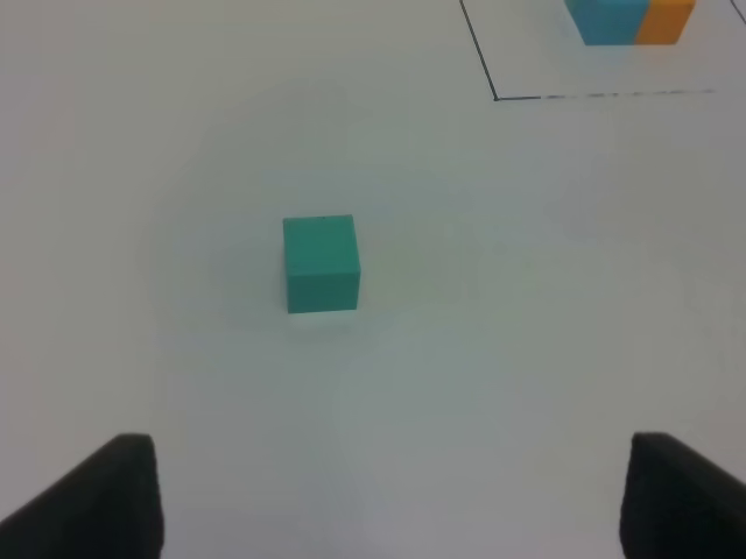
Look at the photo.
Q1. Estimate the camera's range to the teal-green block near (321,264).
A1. roughly 38.0 cm

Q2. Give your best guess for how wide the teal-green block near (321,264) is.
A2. roughly 4.0 cm

